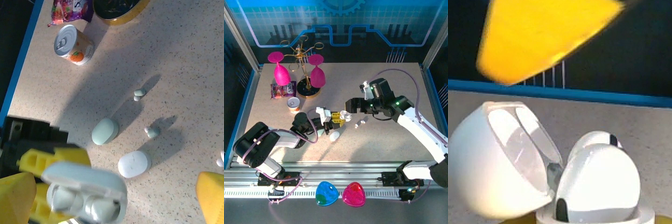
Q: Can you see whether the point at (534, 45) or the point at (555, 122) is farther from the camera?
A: the point at (555, 122)
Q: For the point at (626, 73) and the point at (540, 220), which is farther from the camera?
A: the point at (626, 73)
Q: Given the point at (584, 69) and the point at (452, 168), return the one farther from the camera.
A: the point at (584, 69)
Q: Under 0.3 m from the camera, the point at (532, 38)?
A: yes
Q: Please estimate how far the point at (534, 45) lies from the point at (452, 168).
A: about 0.102 m
